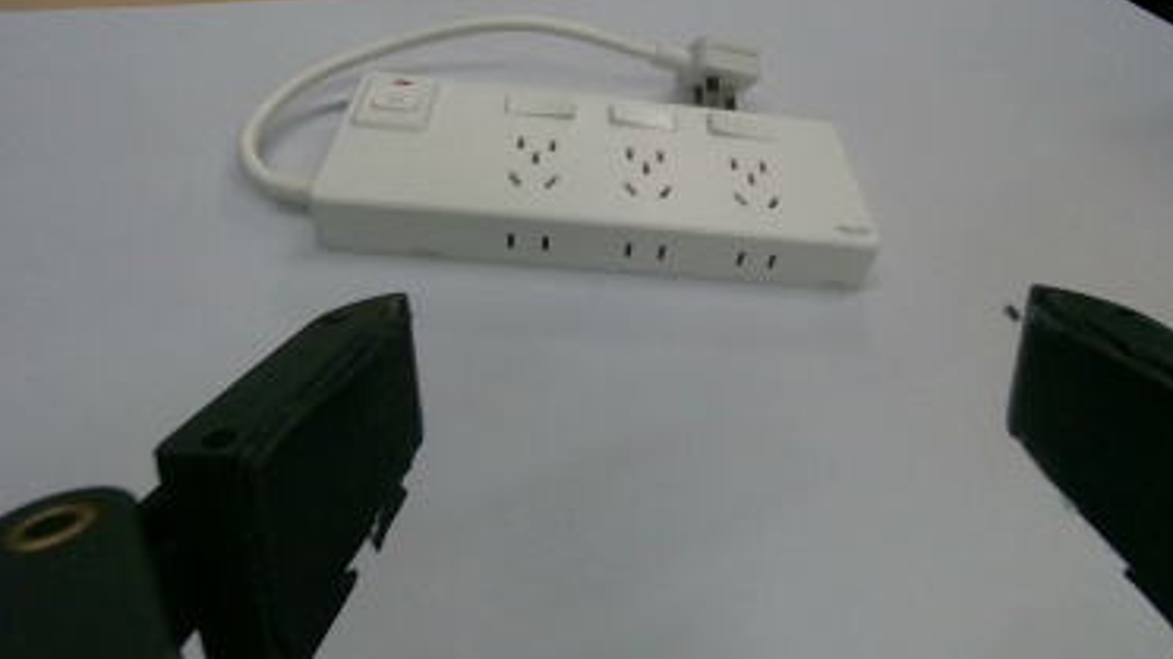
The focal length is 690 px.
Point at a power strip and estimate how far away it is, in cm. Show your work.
Pixel: (493, 174)
Edges: (325, 158), (863, 200)
Size in the image = √((863 - 325)² + (200 - 158)²) = 540 px
Physical size ≈ 21.2 cm
Distance from the camera = focal length × physical size / size in the image = 690 × 21.2 / 540 = 27.1 cm
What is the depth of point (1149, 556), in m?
0.072
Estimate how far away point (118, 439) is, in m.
0.190
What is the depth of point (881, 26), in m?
0.477
